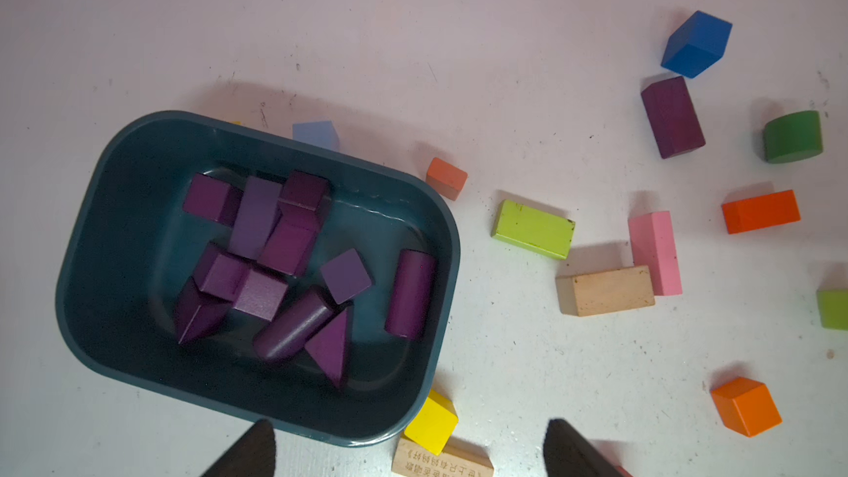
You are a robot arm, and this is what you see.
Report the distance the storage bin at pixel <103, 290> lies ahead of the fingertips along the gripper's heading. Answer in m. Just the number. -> 0.132
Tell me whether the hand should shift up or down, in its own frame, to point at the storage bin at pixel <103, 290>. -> down
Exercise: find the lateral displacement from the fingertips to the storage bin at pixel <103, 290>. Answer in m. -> left 0.212
